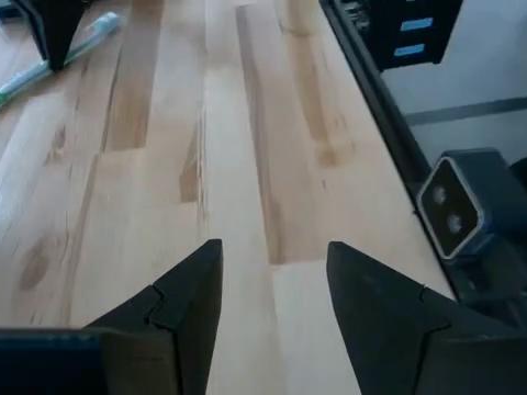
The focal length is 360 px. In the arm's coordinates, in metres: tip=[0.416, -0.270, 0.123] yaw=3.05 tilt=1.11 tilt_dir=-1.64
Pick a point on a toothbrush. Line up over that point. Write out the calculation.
Toothbrush: at (105, 23)
Where the gripper would land: (273, 370)
Offset right in the image ~ -0.177 m
Offset up in the image ~ 0.388 m
Image right, in the arm's axes = (cos(yaw), sin(yaw)) = (cos(3.05), sin(3.05)) = (-0.996, 0.091)
Image up, in the arm's axes = (-sin(yaw), cos(yaw)) = (-0.091, -0.996)
Move = offset right * image right + offset up * image up = -0.177 * (-0.996, 0.091) + 0.388 * (-0.091, -0.996) = (0.141, -0.403) m
New position = tip + move = (0.416, -0.270) + (0.141, -0.403) = (0.557, -0.673) m
Distance to move = sqrt(0.141**2 + (-0.403)**2) = 0.427 m
Already lined up (within 0.02 m)? 0.427 >= 0.02, so no
